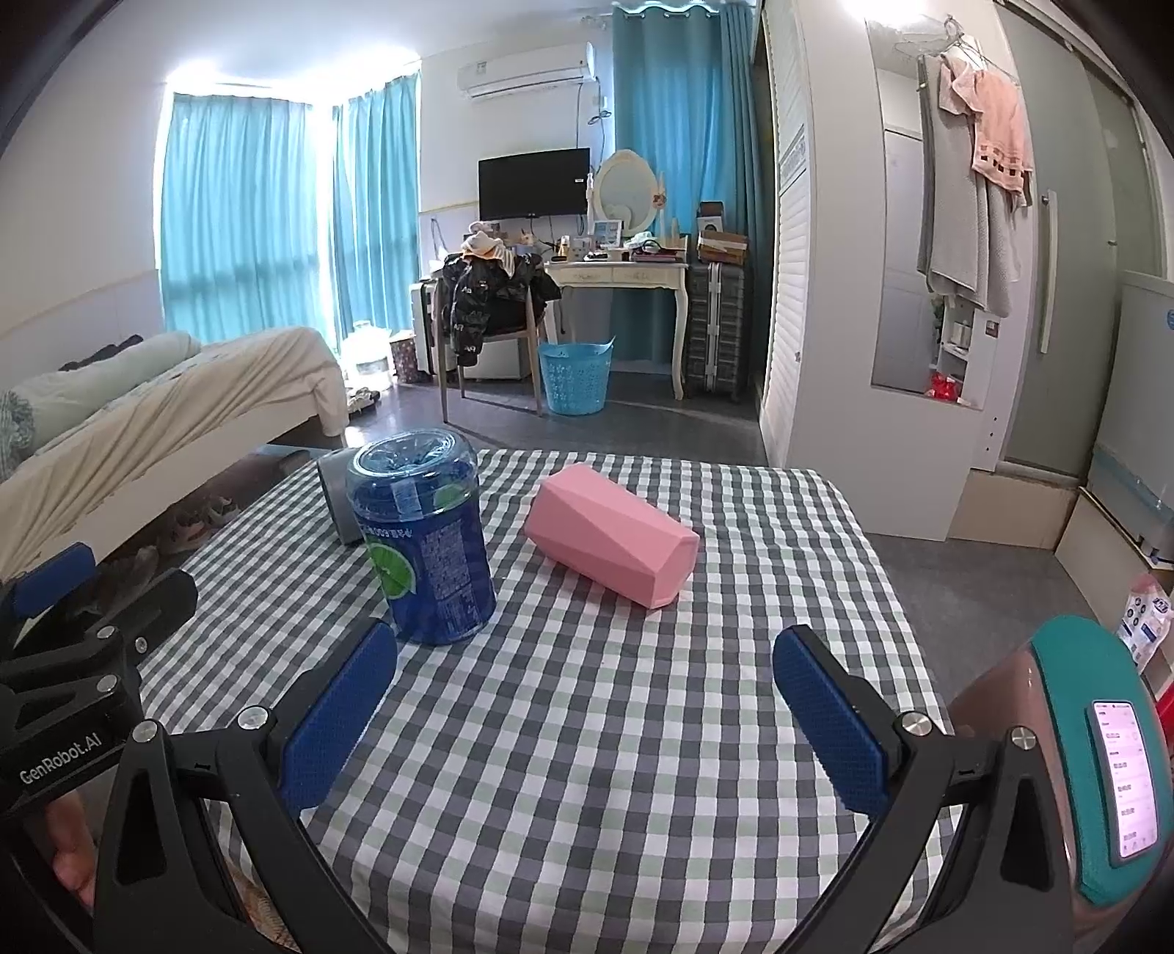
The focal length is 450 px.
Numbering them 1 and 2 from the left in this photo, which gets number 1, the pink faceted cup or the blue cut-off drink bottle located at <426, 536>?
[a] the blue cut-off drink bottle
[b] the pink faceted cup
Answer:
[a]
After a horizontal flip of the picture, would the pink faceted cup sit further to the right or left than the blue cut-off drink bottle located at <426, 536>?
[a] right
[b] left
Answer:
[b]
